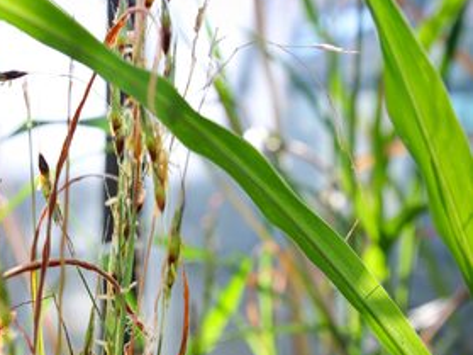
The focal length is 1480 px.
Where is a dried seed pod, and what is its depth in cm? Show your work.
Position in the image: (175, 243)
Edge pixels: (170, 287), (182, 192)
Apparent size = sqrt((182 - 170)**2 + (287 - 192)**2) = 96 px
Physical size ~ 3.9 cm
Distance from the camera = focal length * physical size / apparent size = 1480 * 3.9 / 96 = 60.1 cm
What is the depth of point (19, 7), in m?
0.60
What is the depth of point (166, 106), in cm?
59.8
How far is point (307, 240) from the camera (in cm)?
62.6
